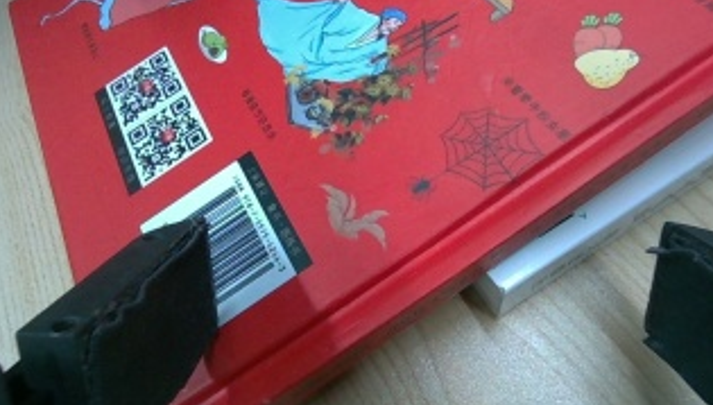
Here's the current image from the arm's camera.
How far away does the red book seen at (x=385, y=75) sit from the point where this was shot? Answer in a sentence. Relative to the camera, the red book seen at (x=385, y=75) sits at a depth of 104 millimetres.
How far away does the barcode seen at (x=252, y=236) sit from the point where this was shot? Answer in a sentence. Relative to the camera, the barcode seen at (x=252, y=236) sits at a depth of 96 millimetres.
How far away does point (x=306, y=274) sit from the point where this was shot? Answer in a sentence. Relative to the camera, point (x=306, y=274) sits at a depth of 89 millimetres.
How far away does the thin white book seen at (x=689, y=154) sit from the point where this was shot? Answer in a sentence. Relative to the camera, the thin white book seen at (x=689, y=154) sits at a depth of 103 millimetres.
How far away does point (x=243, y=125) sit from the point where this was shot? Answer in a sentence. Relative to the camera, point (x=243, y=125) sits at a depth of 109 millimetres.
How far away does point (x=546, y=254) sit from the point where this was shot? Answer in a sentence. Relative to the camera, point (x=546, y=254) sits at a depth of 98 millimetres.
